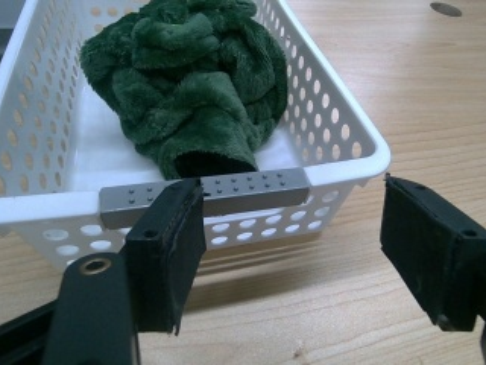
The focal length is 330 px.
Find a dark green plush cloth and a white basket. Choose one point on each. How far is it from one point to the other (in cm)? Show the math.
Dark green plush cloth: at (184, 64), depth ~ 19.2 cm
White basket: at (50, 151), depth ~ 18.6 cm
Difference across the image ~ 9.1 cm
Depth difference = 19.2 - 18.6 = 0.6 cm
Distance = sqrt(difference across the image**2 + depth difference**2) = sqrt(9.1**2 + 0.6**2) = 9.1 cm
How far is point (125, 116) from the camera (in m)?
0.201
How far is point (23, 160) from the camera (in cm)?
15.4
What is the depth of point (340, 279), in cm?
19.1
